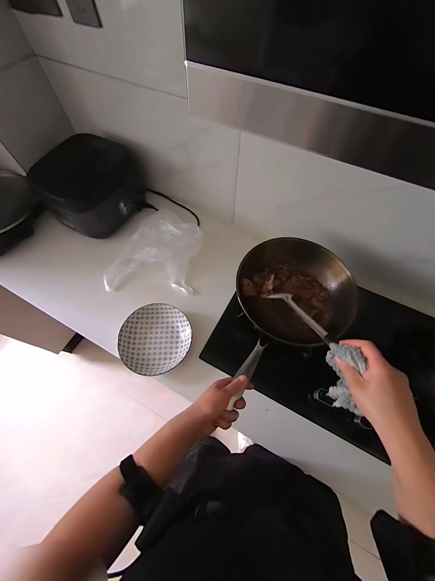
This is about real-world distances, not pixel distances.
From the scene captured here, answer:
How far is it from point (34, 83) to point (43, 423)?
5.346ft

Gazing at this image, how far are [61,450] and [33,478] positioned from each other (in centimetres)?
16.1

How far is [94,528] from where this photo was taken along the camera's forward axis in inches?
11.64

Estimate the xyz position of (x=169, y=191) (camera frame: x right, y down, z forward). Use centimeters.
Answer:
(-18.2, -38.0, 89.3)

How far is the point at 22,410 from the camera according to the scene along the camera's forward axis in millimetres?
1397

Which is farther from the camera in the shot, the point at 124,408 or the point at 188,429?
the point at 124,408

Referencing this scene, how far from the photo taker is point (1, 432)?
4.337 ft

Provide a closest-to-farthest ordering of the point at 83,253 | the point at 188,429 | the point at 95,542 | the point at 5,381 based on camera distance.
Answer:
1. the point at 95,542
2. the point at 188,429
3. the point at 83,253
4. the point at 5,381

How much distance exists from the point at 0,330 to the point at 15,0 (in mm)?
1141

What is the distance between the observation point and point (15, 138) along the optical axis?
81.4 centimetres

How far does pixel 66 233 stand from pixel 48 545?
940 mm

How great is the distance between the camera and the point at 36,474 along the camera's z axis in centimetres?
124.9

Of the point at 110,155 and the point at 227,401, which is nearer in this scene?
the point at 227,401

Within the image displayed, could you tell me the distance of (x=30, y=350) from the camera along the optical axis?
1.53m

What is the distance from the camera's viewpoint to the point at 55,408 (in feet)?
4.61

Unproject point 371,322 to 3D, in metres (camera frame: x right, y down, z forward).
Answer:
(0.517, 0.107, 0.785)

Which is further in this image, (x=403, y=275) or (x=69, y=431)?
(x=69, y=431)

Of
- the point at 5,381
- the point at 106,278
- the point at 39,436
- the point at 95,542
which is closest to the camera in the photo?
the point at 95,542

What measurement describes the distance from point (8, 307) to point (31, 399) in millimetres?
732

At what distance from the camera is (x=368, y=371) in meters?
0.35

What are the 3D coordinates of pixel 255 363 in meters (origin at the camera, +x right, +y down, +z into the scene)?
(0.081, 0.157, 0.508)

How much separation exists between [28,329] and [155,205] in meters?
0.92

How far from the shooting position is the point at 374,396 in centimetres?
32.6
